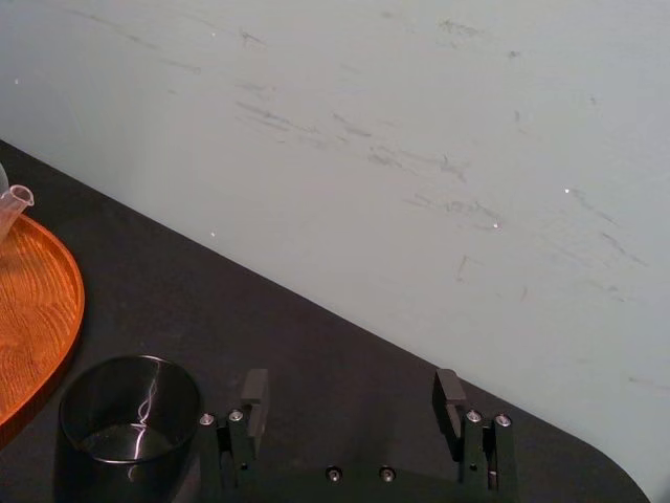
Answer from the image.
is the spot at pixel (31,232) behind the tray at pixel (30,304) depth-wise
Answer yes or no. Yes.
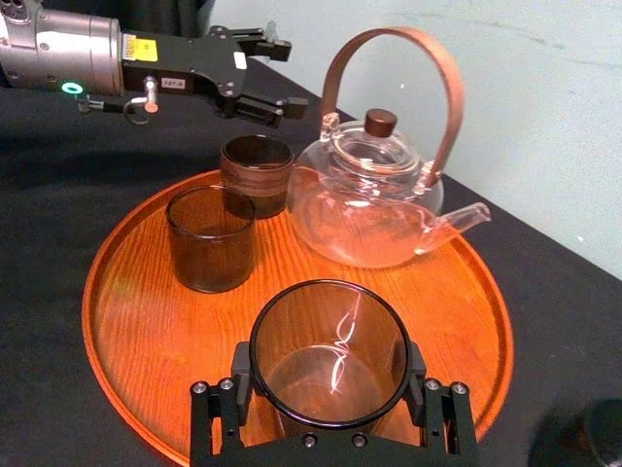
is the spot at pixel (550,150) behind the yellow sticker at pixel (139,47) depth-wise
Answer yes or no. Yes.
